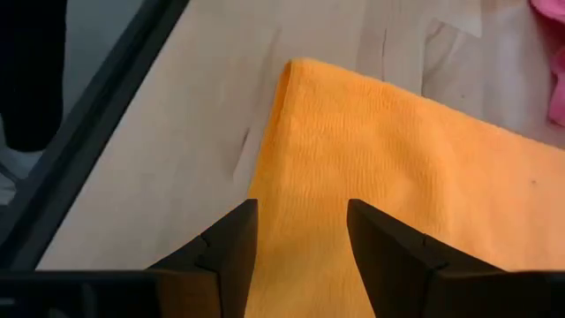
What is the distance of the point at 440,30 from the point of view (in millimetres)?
204

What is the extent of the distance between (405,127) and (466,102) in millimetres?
66

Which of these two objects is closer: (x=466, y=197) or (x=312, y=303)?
(x=312, y=303)

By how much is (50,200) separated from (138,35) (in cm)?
8.9

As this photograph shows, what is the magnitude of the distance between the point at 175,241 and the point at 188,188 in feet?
0.074

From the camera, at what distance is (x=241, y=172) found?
0.133 meters

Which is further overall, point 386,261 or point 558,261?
point 558,261

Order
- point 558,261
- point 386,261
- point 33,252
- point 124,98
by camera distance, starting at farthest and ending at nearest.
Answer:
1. point 558,261
2. point 124,98
3. point 33,252
4. point 386,261

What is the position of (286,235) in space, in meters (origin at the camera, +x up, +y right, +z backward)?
(-0.032, 0.003, -0.122)

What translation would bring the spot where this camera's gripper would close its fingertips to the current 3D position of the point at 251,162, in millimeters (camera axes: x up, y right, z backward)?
(18, -24, -27)

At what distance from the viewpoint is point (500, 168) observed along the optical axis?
166 millimetres

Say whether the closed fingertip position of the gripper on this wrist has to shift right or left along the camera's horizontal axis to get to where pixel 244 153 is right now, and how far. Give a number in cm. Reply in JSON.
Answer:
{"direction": "left", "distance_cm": 2.8}

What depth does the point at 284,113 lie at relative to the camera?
0.143 m

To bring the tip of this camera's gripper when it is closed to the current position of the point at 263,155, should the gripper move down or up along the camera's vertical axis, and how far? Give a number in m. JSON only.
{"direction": "up", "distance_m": 0.021}

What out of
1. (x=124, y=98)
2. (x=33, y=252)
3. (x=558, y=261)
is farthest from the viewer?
(x=558, y=261)

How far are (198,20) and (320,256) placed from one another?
0.139 metres

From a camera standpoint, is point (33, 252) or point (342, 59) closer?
point (33, 252)

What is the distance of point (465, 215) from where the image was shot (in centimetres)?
14.6

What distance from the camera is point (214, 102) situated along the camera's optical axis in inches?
5.60

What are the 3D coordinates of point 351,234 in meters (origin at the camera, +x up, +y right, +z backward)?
(-0.026, 0.025, -0.102)

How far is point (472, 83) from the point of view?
0.630 feet

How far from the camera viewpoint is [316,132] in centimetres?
14.2

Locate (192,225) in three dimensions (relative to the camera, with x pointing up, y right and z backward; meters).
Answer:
(-0.027, -0.037, -0.120)

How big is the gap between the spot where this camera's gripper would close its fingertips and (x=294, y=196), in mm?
20

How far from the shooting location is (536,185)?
170 mm

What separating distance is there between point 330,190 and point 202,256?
0.082 m

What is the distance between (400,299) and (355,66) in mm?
137
